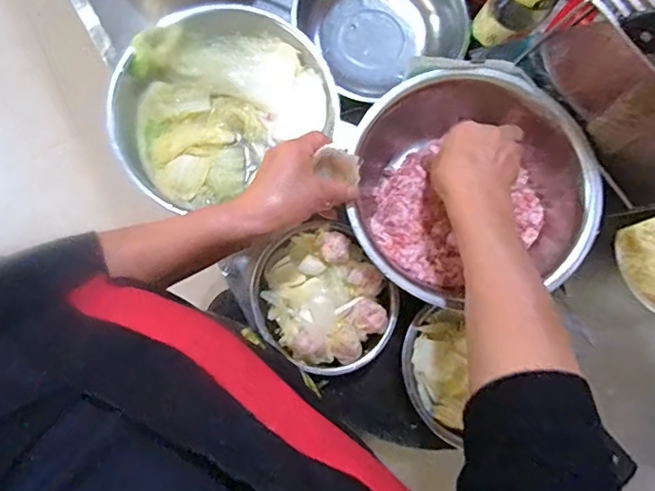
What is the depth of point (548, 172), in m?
0.475
